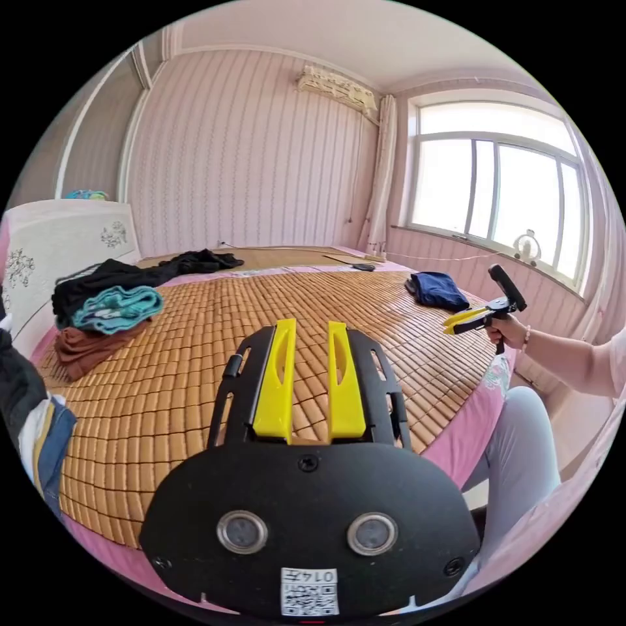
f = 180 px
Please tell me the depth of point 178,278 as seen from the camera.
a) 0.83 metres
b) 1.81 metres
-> a)
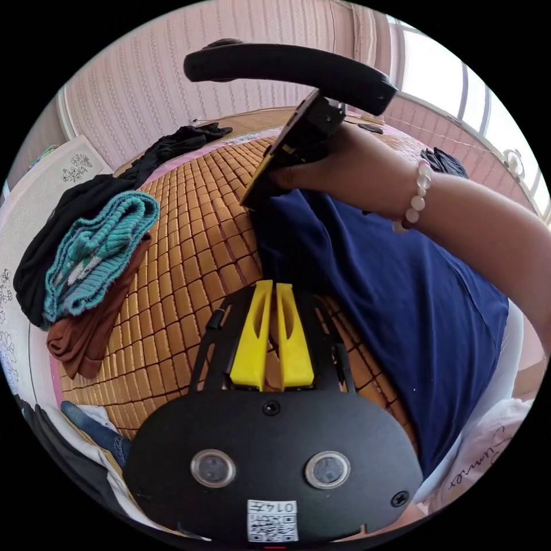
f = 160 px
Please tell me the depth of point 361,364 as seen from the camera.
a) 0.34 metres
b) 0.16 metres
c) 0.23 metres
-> b)
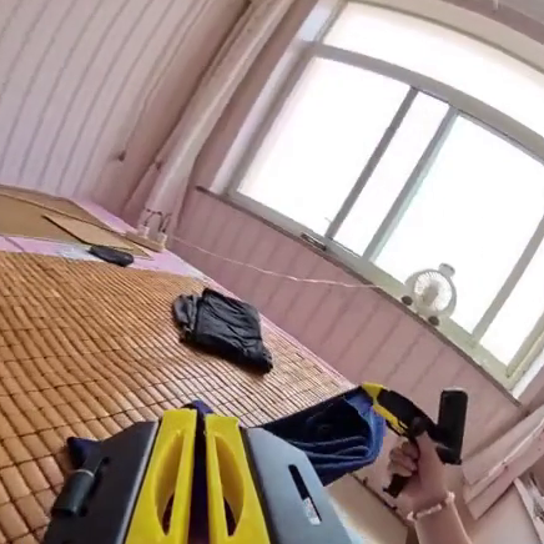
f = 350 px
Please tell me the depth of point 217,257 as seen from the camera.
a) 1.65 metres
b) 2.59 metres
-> b)
